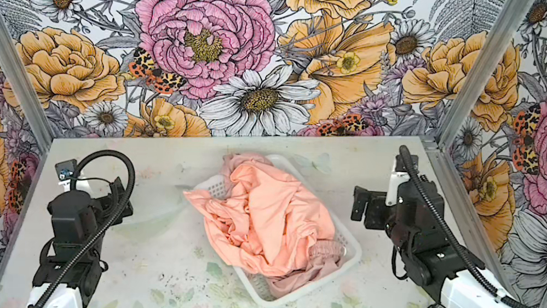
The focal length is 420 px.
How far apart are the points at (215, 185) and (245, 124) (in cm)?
30.3
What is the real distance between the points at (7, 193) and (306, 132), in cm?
85.0
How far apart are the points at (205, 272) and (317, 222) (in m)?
0.283
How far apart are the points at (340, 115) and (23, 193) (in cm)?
92.3
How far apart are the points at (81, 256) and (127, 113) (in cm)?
71.6
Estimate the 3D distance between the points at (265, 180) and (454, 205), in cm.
55.9
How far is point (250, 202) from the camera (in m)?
0.925
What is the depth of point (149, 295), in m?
0.923
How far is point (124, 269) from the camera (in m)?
0.973
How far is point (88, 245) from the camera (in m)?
0.565
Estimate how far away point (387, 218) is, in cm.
72.6
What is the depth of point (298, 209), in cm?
88.7
